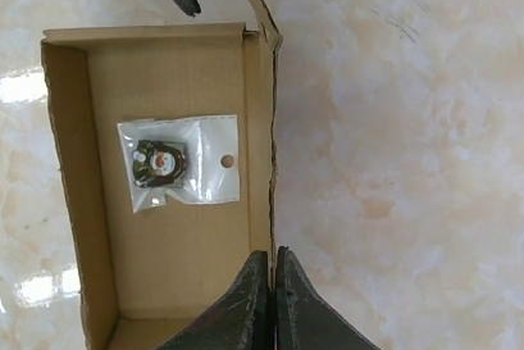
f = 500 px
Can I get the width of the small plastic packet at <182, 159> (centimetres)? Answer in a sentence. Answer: From the image, the width of the small plastic packet at <182, 159> is estimated at 6.4 centimetres.
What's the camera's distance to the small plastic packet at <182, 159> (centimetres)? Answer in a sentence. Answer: The small plastic packet at <182, 159> has a depth from the camera of 28.8 centimetres.
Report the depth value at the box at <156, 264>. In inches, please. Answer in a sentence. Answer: The box at <156, 264> has a depth from the camera of 12.2 inches.
